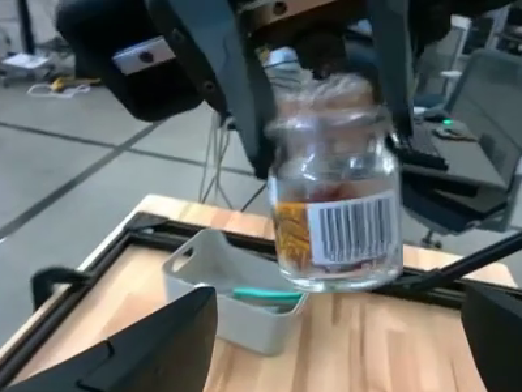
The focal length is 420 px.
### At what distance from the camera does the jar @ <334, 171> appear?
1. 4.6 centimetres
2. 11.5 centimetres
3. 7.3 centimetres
2.

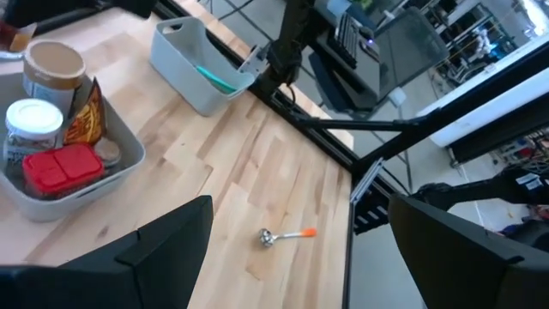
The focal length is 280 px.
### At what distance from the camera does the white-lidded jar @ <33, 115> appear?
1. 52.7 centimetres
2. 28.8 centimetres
2.

